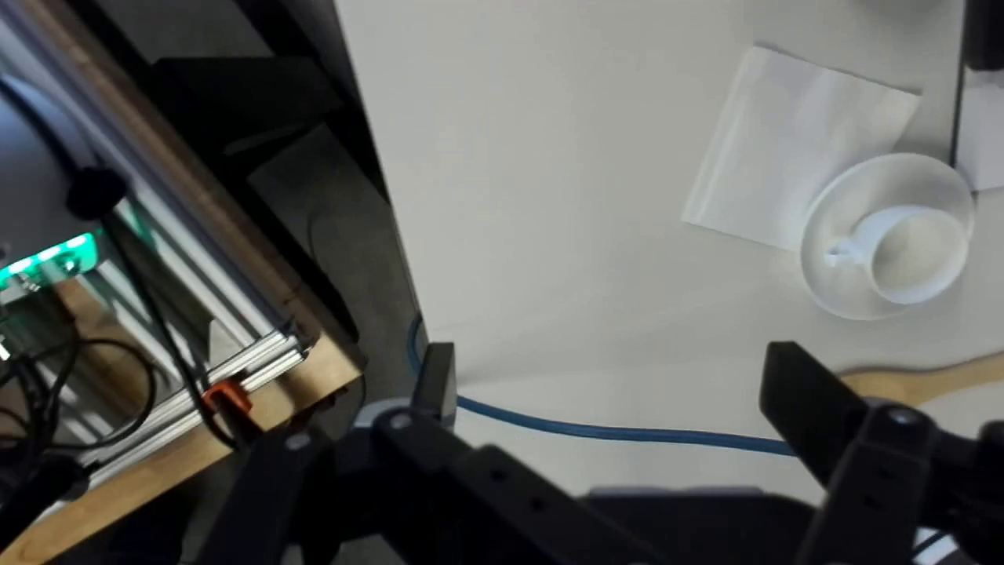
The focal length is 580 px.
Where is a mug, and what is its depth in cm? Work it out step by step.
Position in the image: (913, 255)
Opposite edges: (860, 222), (955, 279)
Span in pixels = √((955 − 860)² + (279 − 222)²) = 111 px
True span ≈ 8.0 cm
Depth = focal length × true span / span in pixels = 580 × 8.0 / 111 = 41.8 cm
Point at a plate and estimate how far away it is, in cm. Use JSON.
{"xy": [885, 181], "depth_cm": 39.4}
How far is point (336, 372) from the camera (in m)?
0.537
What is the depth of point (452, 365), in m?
0.145
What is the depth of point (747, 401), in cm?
48.6
